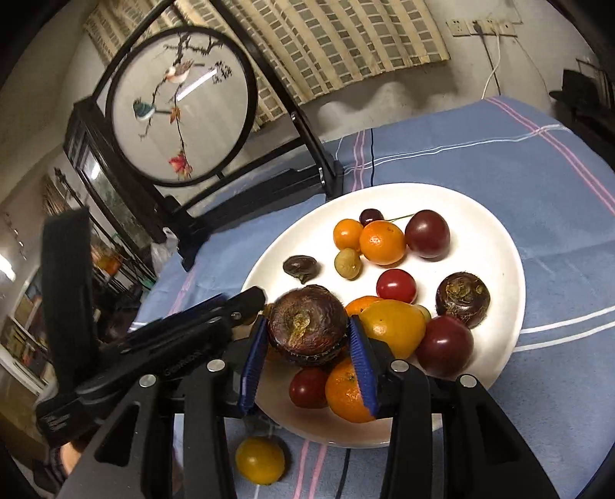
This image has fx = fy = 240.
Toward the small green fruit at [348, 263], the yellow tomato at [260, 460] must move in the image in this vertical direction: up.
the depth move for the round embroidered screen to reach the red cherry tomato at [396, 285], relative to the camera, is closer
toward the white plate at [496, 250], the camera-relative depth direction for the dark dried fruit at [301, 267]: closer
